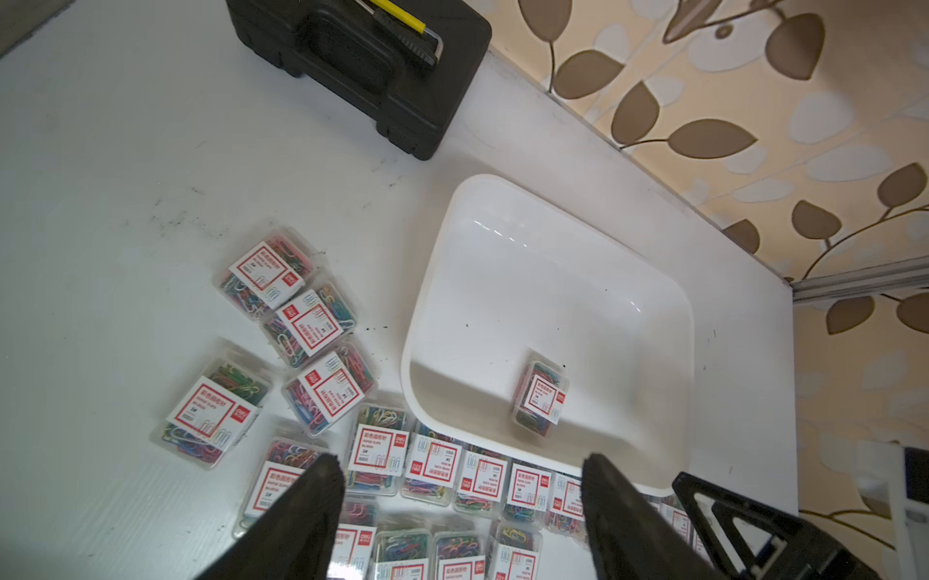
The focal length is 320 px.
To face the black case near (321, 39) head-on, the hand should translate 149 mm to the left and 154 mm up.
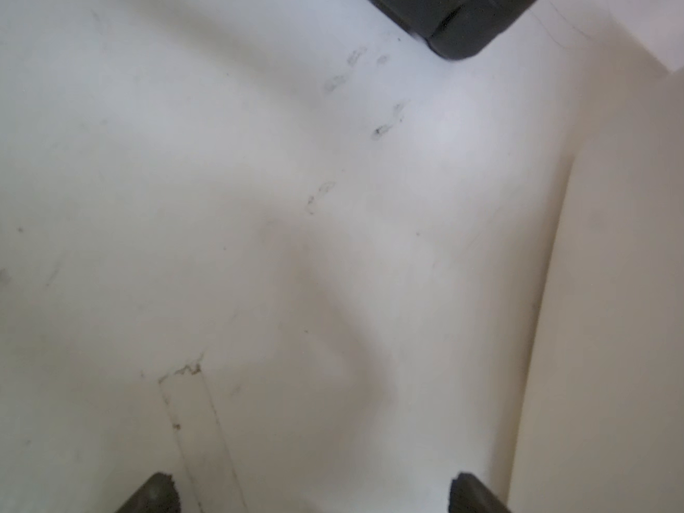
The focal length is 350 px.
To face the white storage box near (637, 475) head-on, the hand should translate 82 mm to the right and 10 mm up.
